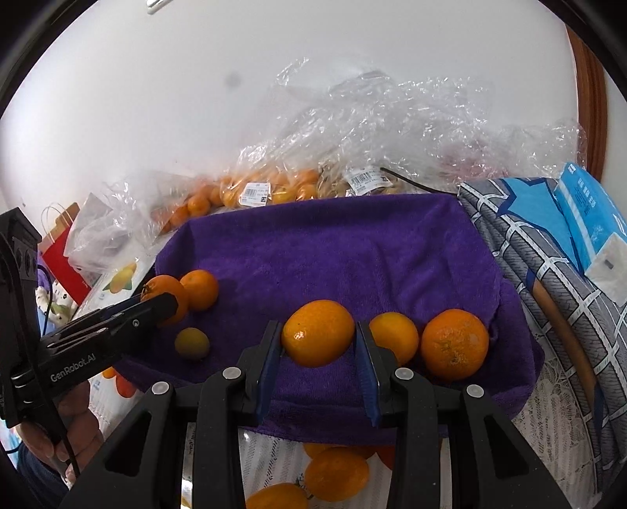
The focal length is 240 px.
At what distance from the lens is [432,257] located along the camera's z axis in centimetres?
19.4

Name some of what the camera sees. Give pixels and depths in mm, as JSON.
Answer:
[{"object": "purple terry towel", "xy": [352, 250], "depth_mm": 226}]

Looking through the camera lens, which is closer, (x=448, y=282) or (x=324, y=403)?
(x=324, y=403)

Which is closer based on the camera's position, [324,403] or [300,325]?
[300,325]

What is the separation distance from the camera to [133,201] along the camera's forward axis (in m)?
0.245

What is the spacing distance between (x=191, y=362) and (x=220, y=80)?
0.435 metres

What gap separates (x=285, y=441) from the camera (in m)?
0.117

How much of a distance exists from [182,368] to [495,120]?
0.519m

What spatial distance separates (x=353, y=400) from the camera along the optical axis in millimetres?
126

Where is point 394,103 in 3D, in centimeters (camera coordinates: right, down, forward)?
(11.1, -23.6, 27.9)

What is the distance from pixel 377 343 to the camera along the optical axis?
12.7 cm

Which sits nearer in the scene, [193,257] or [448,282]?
[448,282]

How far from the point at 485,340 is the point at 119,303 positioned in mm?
265

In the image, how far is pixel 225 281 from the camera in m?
0.228

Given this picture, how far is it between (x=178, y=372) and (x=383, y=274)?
187 mm

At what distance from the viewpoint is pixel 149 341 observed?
0.181m

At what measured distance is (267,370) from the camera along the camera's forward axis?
8.1 cm

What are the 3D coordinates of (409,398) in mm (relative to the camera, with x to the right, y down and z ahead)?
(28, 40, 62)
